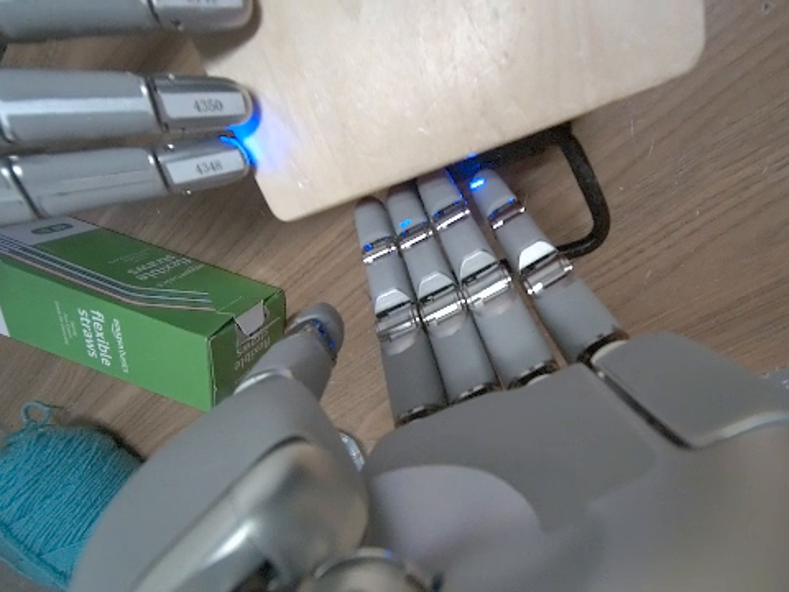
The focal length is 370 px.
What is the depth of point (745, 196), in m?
0.205
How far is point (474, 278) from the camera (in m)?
0.111
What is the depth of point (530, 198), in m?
0.229
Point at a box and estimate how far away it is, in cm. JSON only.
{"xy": [104, 298], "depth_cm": 23.7}
